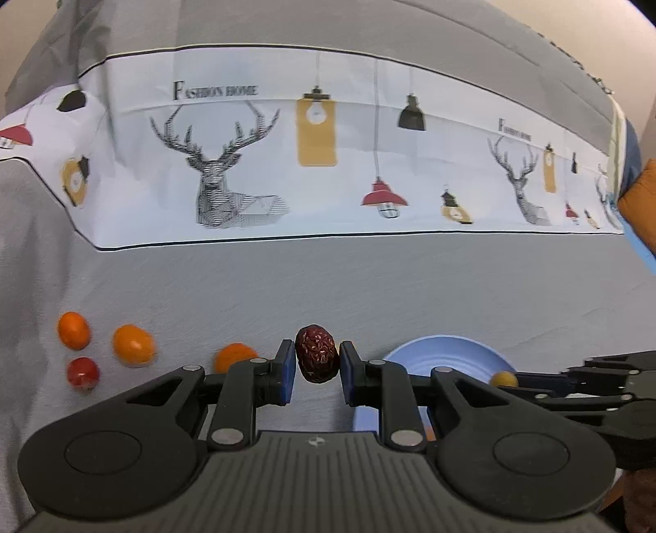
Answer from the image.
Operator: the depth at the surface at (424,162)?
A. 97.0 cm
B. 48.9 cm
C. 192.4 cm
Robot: B
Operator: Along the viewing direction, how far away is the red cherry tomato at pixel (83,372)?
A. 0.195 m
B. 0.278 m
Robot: A
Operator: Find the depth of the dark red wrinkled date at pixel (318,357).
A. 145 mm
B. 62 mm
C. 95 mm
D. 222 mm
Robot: A
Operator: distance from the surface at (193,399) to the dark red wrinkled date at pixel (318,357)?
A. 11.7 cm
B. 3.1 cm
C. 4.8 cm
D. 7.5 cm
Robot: D
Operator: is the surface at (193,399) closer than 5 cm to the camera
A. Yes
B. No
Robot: B
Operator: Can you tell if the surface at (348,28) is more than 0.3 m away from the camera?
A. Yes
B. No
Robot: A
